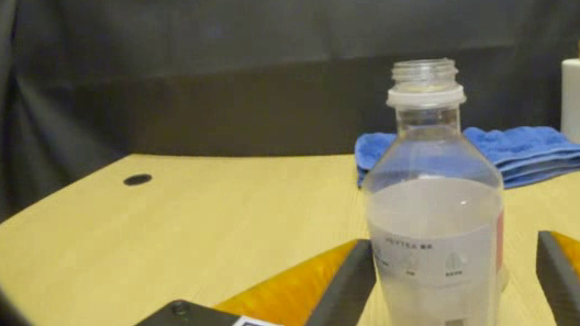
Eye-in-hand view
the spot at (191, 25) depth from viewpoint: 63 cm
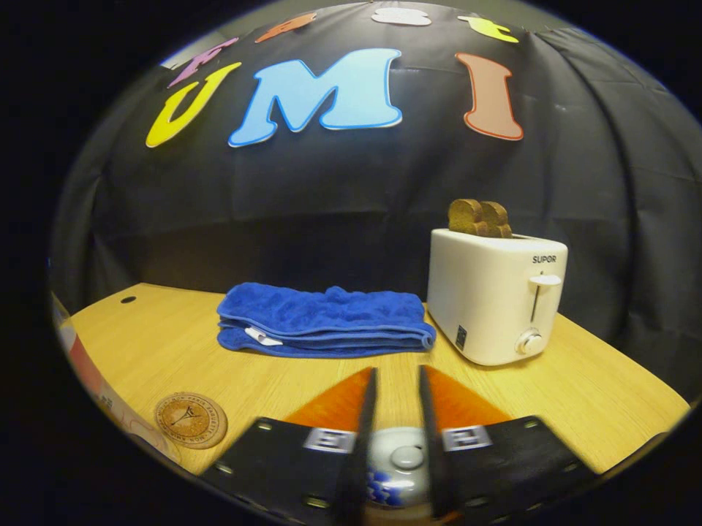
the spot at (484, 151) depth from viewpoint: 36 cm
